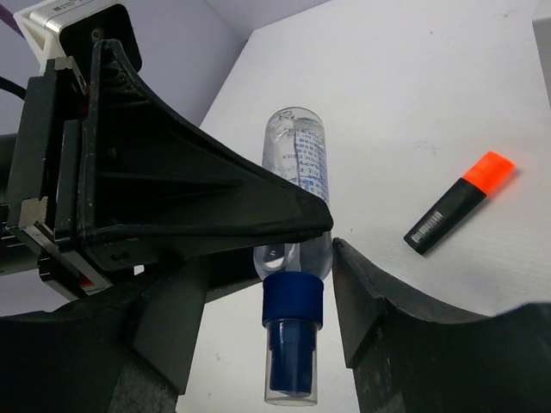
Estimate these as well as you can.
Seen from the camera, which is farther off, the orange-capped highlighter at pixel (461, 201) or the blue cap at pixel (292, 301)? The orange-capped highlighter, by depth.
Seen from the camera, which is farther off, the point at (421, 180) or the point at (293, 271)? The point at (421, 180), by depth.
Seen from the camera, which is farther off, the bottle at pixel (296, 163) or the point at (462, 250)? The point at (462, 250), by depth.
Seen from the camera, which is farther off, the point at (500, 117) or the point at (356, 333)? The point at (500, 117), by depth.
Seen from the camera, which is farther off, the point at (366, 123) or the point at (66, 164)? The point at (366, 123), by depth.
